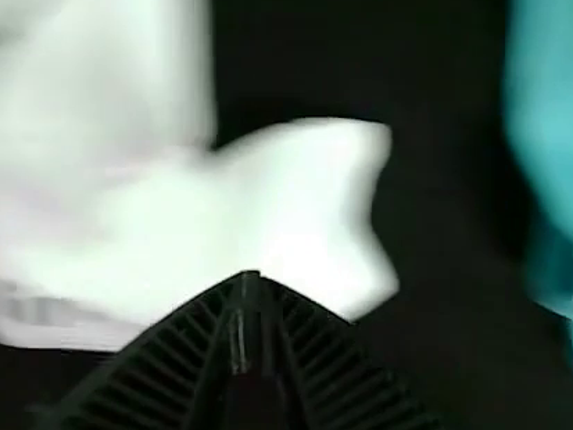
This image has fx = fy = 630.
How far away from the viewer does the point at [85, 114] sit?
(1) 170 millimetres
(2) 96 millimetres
(1) 170 millimetres
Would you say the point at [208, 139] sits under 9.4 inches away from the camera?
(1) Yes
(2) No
(1) Yes
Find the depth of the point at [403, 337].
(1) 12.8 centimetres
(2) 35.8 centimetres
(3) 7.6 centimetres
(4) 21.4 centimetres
(4) 21.4 centimetres
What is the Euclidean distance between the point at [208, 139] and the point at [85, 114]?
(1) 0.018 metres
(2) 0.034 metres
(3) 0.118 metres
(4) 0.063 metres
(2) 0.034 metres
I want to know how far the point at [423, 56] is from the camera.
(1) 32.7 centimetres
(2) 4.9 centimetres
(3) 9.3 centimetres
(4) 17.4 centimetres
(4) 17.4 centimetres
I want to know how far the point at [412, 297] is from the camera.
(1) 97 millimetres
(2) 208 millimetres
(2) 208 millimetres
